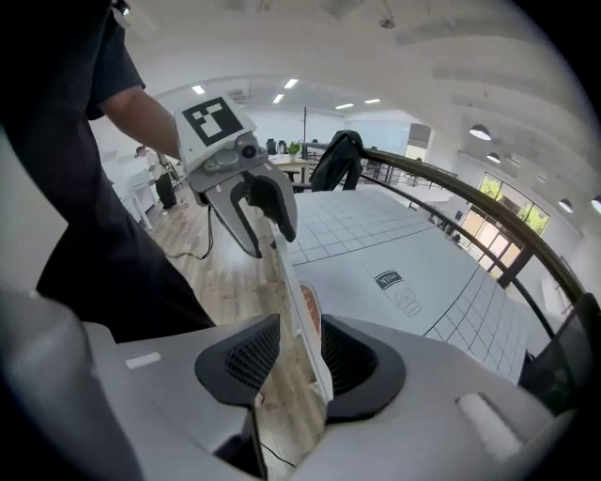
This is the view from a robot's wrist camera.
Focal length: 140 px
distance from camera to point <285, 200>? Approximately 7.0 in.
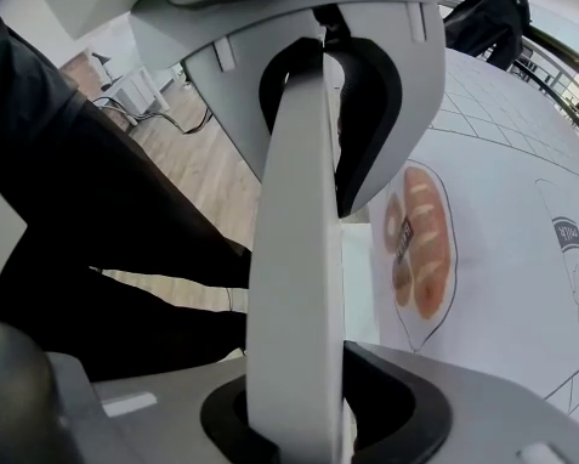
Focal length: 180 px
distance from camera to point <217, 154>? Approximately 49.8 in.
